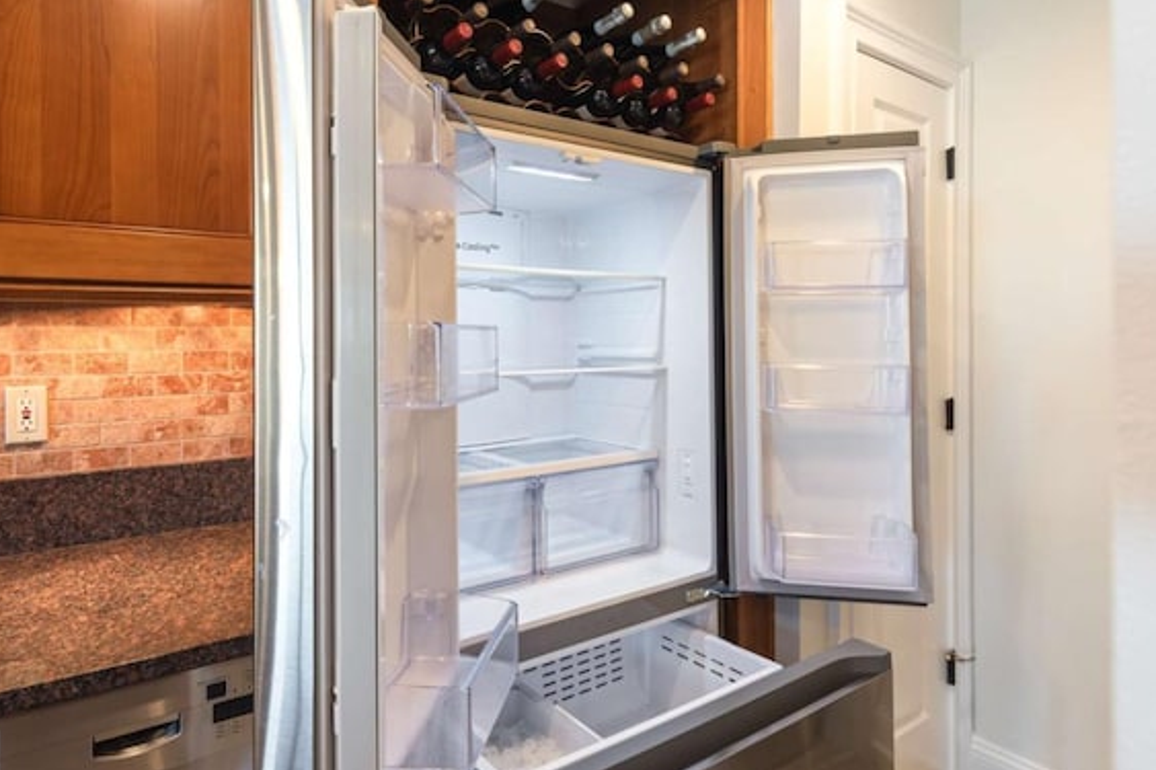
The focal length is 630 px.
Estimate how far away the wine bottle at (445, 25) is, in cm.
117.5
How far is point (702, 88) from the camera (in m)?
1.431
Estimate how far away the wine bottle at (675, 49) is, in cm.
137.1
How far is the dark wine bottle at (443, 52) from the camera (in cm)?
113.6
